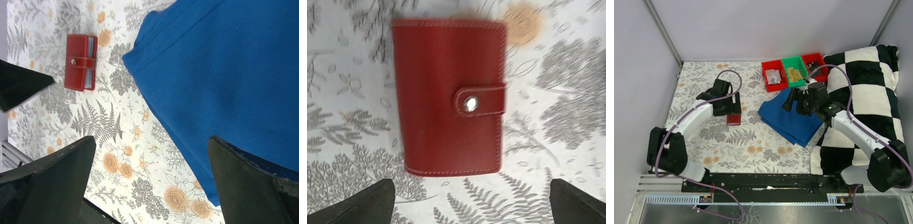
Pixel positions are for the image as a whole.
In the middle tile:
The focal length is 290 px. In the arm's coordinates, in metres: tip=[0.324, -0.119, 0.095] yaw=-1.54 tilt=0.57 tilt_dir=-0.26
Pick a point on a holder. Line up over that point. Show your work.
Holder: at (450, 98)
Going straight down, the gripper lands at: (460, 146)
Gap right in the picture ≈ -0.006 m
Gap up in the picture ≈ 0.032 m
Picture right, in the arm's axes = (cos(yaw), sin(yaw)) = (cos(-1.54), sin(-1.54)) = (0.031, -1.000)
Picture up, in the arm's axes = (-sin(yaw), cos(yaw)) = (1.000, 0.031)
Move = gap right · picture right + gap up · picture up = -0.006 · (0.031, -1.000) + 0.032 · (1.000, 0.031) = (0.032, 0.007) m
Goal = tip + move = (0.324, -0.119) + (0.032, 0.007) = (0.356, -0.112) m
Length of the move = √(0.032² + 0.007²) = 0.033 m
Already lined up (within 0.02 m)? 0.033 ≥ 0.02, so no
